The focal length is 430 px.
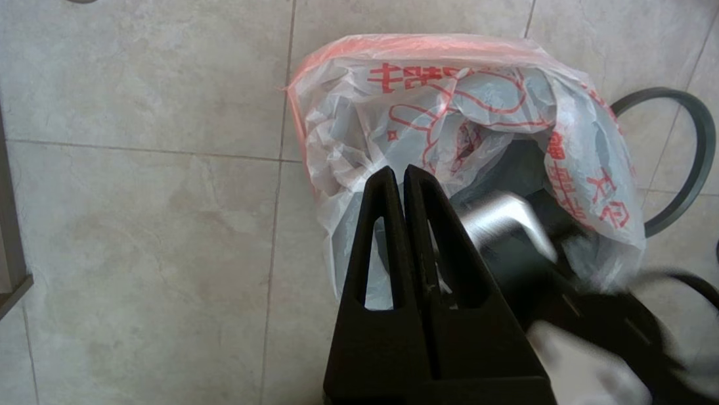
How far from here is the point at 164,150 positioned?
1.722 feet

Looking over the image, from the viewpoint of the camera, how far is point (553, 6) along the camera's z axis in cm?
55.2

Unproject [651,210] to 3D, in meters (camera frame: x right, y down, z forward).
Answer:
(0.491, 0.014, 0.703)

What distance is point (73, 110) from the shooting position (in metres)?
0.492

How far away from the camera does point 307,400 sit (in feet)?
2.316

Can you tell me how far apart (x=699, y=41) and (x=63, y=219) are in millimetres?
908

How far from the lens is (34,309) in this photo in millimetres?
565

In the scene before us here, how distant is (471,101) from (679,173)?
0.608 m

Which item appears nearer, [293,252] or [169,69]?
[169,69]

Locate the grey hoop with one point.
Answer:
(702,154)

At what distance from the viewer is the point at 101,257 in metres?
0.558

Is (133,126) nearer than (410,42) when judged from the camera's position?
No

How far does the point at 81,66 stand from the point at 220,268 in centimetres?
29.7

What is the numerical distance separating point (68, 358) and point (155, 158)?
0.325 metres

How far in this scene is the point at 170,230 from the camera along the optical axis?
562 mm

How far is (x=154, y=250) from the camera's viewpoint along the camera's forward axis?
56.8 centimetres

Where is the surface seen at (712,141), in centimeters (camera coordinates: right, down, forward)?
(57.2, -9.9, 67.3)

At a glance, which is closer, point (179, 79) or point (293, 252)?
point (179, 79)
